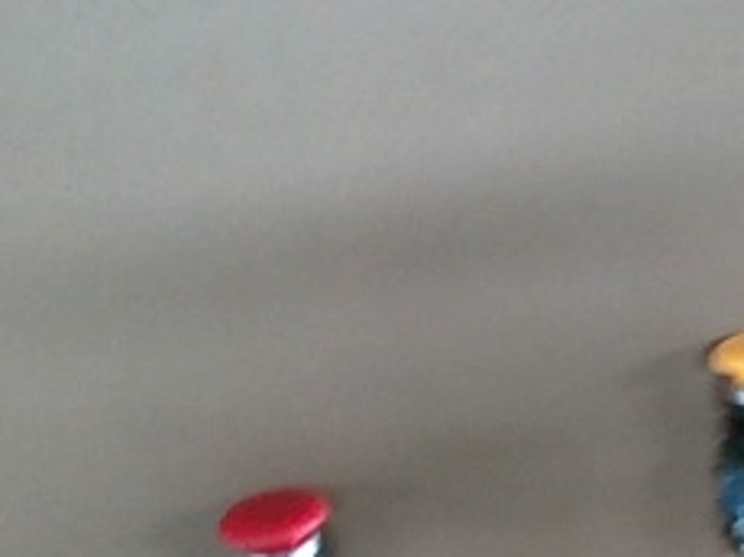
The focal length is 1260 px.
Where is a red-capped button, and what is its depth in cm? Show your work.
Pixel: (273, 522)
Opposite edges: (221, 522), (325, 522)
Size in pixels = 325 − 221 = 104 px
Physical size ≈ 3.7 cm
Depth = focal length × physical size / size in pixels = 1260 × 3.7 / 104 = 44.8 cm
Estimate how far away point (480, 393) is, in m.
0.45
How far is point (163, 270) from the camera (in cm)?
43.0
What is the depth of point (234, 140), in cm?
42.0
